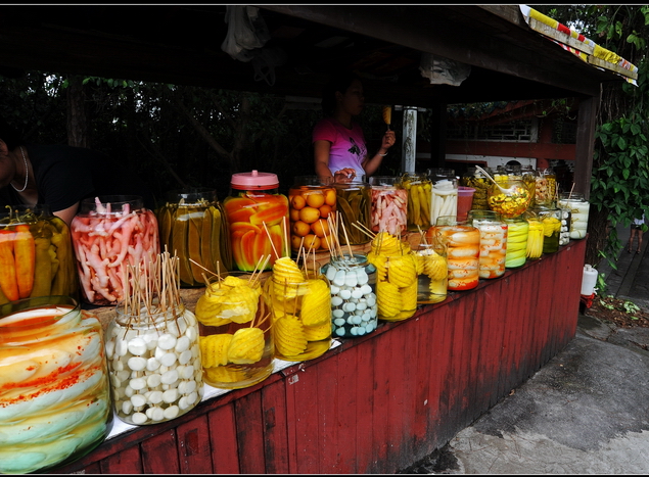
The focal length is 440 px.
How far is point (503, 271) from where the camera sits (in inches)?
102

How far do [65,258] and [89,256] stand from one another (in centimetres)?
6

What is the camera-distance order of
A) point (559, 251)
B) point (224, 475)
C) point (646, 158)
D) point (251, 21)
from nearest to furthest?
point (224, 475) < point (251, 21) < point (559, 251) < point (646, 158)

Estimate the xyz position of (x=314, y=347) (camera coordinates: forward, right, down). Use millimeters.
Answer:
(1513, -35, 375)

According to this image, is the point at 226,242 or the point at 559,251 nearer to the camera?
the point at 226,242

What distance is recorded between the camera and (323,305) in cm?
143

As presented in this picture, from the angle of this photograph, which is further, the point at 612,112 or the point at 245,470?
the point at 612,112

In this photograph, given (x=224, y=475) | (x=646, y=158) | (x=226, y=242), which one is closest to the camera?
(x=224, y=475)

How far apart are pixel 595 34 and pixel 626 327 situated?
356cm

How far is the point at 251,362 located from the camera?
1286 mm

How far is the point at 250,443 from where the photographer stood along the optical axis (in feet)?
4.68

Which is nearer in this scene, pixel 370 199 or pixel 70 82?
pixel 370 199

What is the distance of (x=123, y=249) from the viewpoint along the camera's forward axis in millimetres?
1303

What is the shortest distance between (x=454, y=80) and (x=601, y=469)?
237 centimetres

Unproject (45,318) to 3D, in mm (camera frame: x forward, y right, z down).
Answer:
(952, -603, 172)

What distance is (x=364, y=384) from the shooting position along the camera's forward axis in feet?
6.10

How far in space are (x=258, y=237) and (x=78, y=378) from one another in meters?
0.81

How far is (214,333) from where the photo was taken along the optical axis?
4.12 feet

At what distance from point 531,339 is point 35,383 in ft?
10.5

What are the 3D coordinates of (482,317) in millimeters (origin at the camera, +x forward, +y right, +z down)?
(2581, 921, 458)

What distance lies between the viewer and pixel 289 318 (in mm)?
1409

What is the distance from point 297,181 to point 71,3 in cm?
101

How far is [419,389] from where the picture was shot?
2.23 metres
